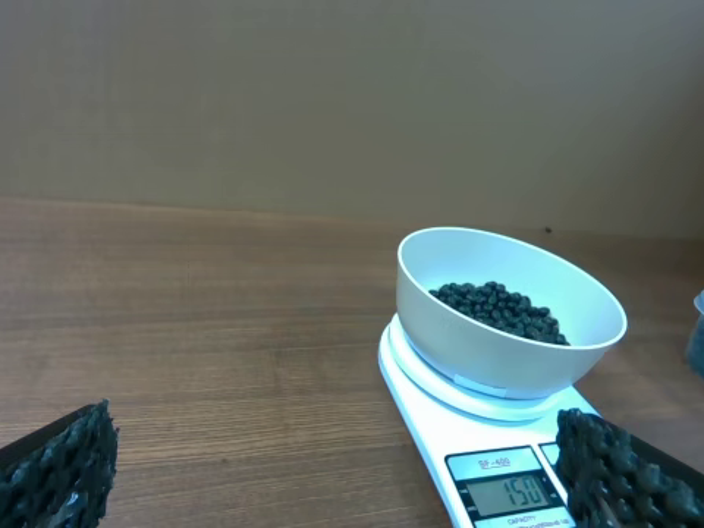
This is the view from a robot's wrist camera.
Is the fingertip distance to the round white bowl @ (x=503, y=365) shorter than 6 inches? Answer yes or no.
no
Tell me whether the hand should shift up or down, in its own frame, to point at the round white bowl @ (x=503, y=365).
down
